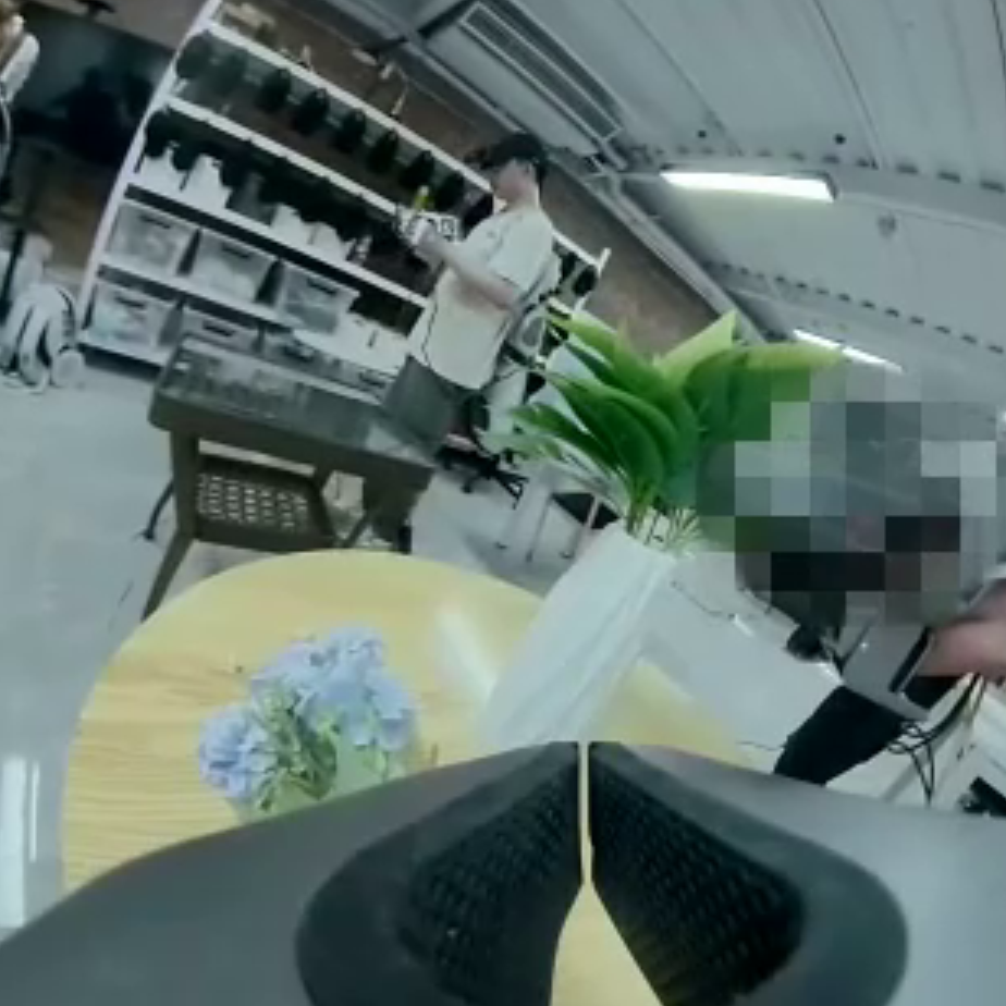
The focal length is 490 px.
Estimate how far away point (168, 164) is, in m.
1.750
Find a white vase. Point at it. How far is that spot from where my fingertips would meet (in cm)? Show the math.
Where the fingertips would meet: pixel (606, 731), depth ≈ 11.0 cm
White vase: pixel (573, 638), depth ≈ 27.5 cm
Forward = object depth − fingertip depth = 27.5 − 11.0 = 16.5 cm
Right of the fingertips ≈ -0.8 cm
Down from the fingertips ≈ 2.3 cm
Total distance = √(forward² + right² + down²) = √(16.5² + (-0.8)² + 2.3²) = 16.7 cm
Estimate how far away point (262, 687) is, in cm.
20.1
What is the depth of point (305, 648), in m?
0.272
